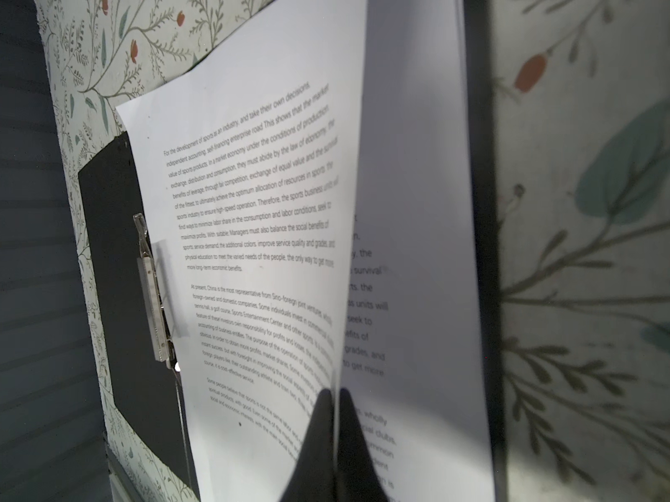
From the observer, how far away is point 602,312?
0.070 meters

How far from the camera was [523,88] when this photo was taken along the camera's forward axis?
73mm

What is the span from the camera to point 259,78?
12.8 centimetres

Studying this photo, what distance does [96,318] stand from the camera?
1.369 ft

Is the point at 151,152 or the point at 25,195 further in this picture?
the point at 25,195

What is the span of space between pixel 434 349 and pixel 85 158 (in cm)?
44.8

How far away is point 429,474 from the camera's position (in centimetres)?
10.4

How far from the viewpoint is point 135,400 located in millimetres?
331

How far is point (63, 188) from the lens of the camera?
0.469 metres

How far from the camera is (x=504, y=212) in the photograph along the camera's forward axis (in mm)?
80

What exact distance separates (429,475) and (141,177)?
25.4 centimetres

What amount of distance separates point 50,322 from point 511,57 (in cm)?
66.0

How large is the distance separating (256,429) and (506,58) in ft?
0.671

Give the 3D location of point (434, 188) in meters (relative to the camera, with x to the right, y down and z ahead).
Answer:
(0.031, -0.018, 0.088)

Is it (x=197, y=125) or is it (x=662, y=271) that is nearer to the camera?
(x=662, y=271)

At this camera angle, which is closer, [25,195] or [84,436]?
[25,195]

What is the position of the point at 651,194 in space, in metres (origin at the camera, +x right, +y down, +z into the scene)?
(0.071, -0.012, 0.062)

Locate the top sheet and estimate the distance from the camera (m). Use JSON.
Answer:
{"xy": [253, 239], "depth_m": 0.149}
